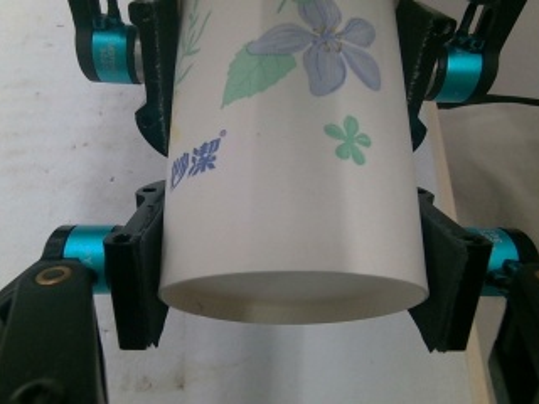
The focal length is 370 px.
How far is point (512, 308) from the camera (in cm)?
6.4
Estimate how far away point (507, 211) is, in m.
0.378
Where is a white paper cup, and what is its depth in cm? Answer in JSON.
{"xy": [293, 249], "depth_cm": 5.4}
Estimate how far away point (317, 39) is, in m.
0.060
